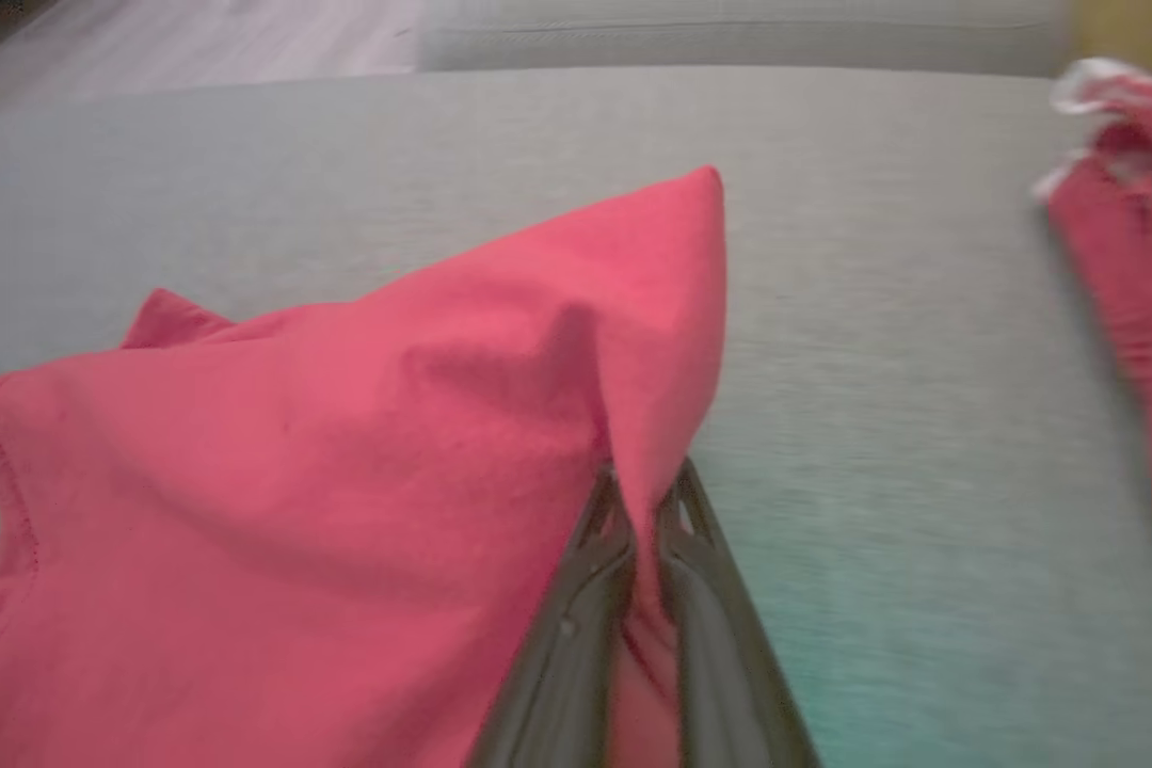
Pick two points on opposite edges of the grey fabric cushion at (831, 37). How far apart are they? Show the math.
True size ≈ 50.7 cm
Edges: (420, 37), (1068, 37)
Size in the image = 1068 − 420 = 648 px
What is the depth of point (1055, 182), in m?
0.193
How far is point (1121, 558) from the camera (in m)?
0.133
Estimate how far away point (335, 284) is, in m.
0.198
